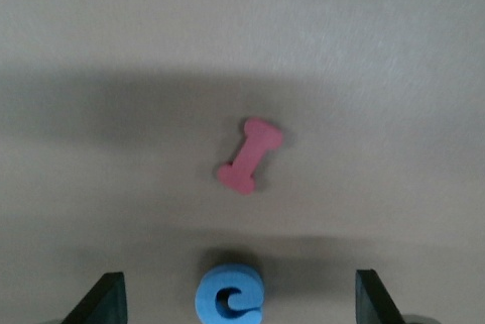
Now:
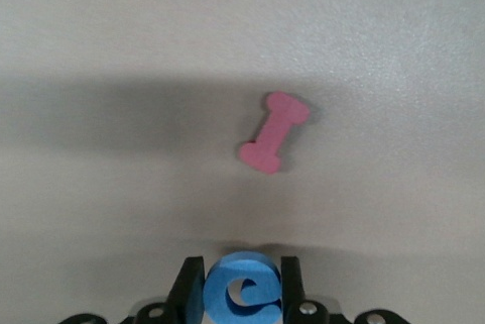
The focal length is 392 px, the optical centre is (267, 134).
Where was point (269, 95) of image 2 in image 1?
[246, 121]
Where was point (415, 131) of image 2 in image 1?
[382, 157]
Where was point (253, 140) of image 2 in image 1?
[230, 162]
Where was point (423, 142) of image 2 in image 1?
[390, 168]
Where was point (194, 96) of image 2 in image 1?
[176, 119]
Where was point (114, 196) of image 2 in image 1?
[98, 210]
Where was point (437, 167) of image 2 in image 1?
[401, 190]
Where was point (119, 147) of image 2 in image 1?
[104, 165]
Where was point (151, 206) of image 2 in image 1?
[133, 221]
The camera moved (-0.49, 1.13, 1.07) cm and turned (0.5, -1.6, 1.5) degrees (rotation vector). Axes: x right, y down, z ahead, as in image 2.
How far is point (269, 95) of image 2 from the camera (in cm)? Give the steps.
In image 1: (246, 121)
Lens distortion: small
Corrected for the turn = (246, 121) rotated by (-0.5, 1.6, -1.5) degrees = (257, 125)
Parallax in y = 125 - 95 = 30 px
Pixels from centre = 125 - 134 = -9 px
Depth = (focal length * move down - pixels from centre * move ahead) / parallax = (392 * 1.13 - (-9) * 1.07) / 30 = (442.96 - (-9.63)) / 30 = 452.59 / 30 = 15.1 cm
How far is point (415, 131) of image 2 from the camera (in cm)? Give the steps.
In image 1: (382, 157)
Lens distortion: small
Corrected for the turn = (382, 157) rotated by (-0.5, 1.6, -1.5) degrees = (395, 157)
Parallax in y = 157 - 131 = 26 px
Pixels from centre = 157 - 134 = 23 px
Depth = (focal length * move down - pixels from centre * move ahead) / parallax = (392 * 1.13 - 23 * 1.07) / 26 = (442.96 - 24.61) / 26 = 418.35 / 26 = 16.1 cm
